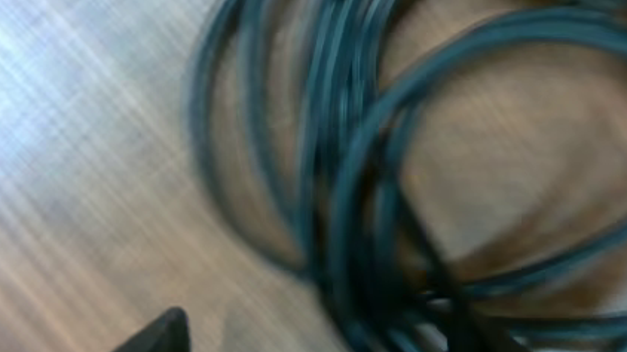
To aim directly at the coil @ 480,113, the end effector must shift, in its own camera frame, up.
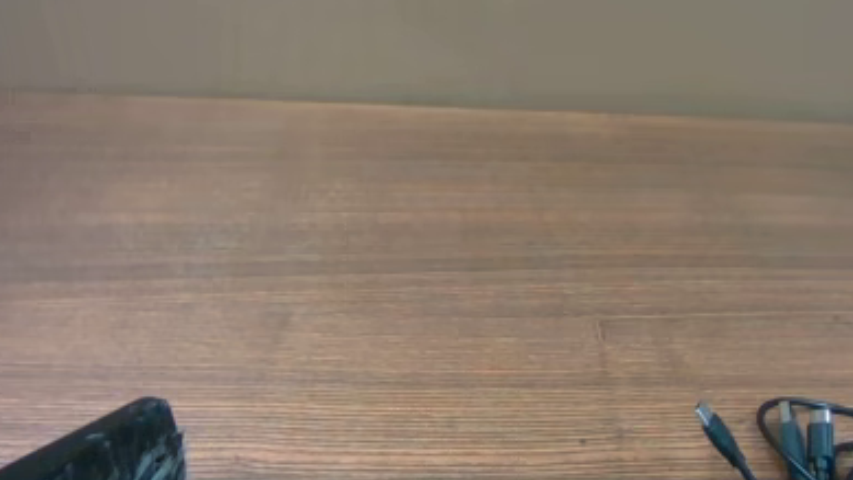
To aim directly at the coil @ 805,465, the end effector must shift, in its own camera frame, down.
